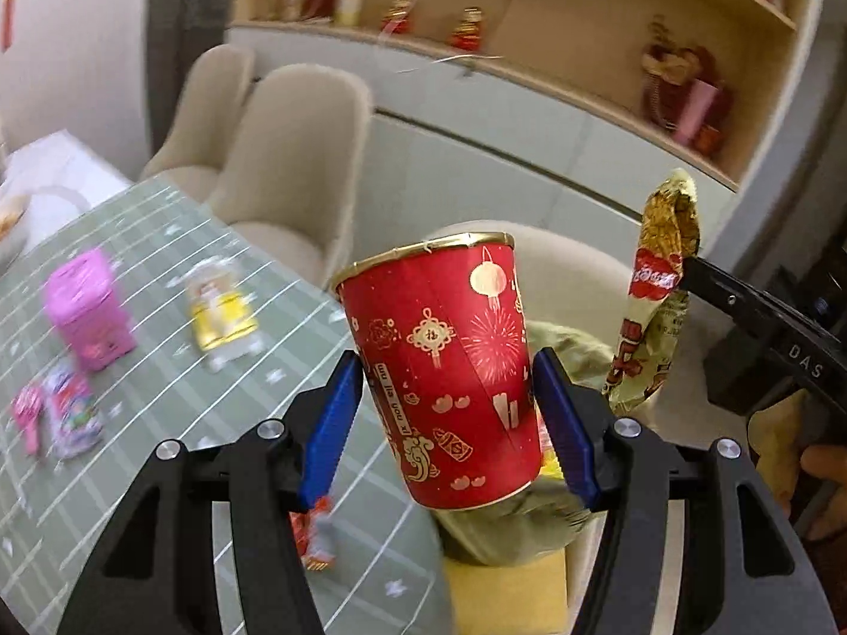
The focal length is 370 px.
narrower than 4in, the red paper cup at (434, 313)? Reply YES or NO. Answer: YES
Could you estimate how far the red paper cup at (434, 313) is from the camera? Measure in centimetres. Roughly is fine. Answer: Roughly 10cm.
